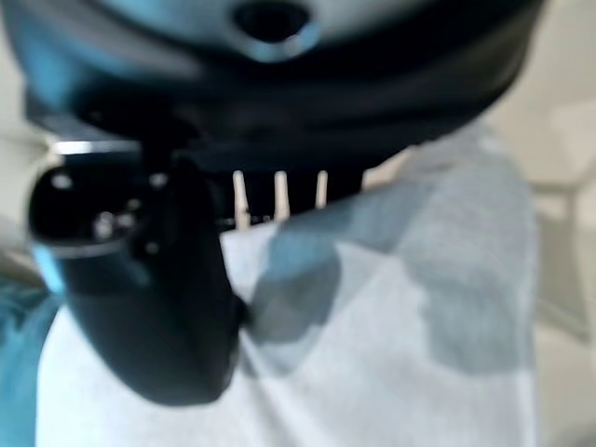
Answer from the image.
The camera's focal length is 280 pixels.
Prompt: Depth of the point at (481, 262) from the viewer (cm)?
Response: 14.3 centimetres.

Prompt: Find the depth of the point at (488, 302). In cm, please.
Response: 13.7 centimetres.

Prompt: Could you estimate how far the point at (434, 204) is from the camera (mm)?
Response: 130 millimetres.

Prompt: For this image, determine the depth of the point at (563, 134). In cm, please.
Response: 15.7 centimetres.

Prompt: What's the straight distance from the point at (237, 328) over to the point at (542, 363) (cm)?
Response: 18.2 centimetres.

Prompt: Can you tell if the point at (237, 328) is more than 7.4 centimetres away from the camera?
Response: Yep.

